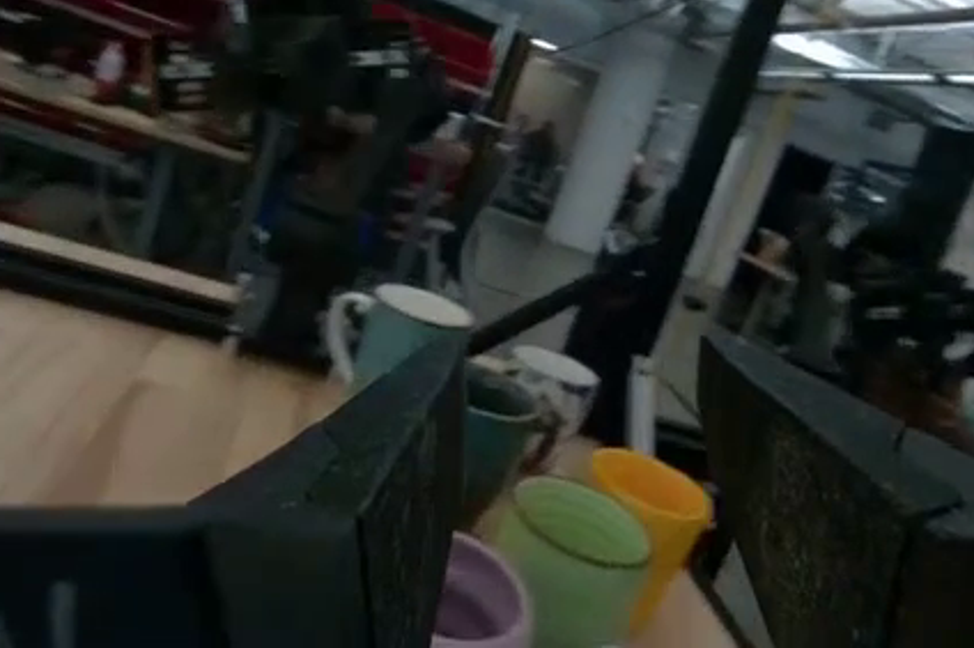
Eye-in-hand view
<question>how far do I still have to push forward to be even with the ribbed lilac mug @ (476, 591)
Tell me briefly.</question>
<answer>Roughly 177 mm.</answer>
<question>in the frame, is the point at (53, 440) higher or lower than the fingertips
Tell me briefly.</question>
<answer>The point at (53, 440) is lower in the frame.</answer>
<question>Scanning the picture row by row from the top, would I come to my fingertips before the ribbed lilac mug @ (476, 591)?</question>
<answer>Yes.</answer>
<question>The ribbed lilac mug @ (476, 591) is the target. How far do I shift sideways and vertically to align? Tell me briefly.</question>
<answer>33 mm to the left and 219 mm down, roughly.</answer>
